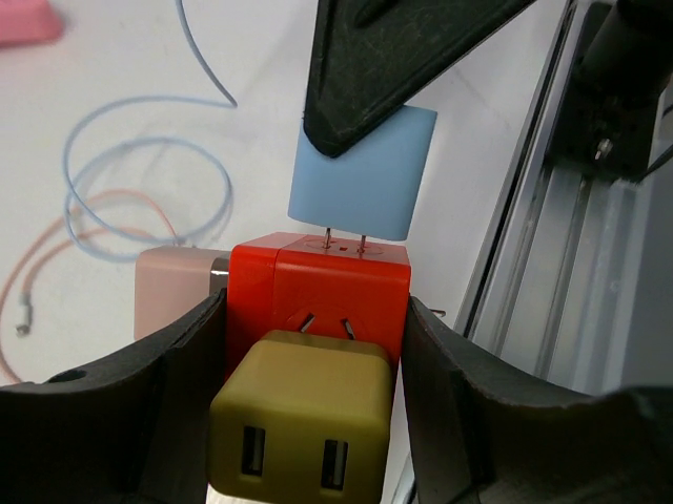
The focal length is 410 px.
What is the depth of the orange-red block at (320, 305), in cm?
13.1
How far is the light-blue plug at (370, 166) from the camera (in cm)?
12.9
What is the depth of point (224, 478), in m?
0.091
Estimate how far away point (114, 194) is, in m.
0.325
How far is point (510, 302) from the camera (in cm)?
27.2
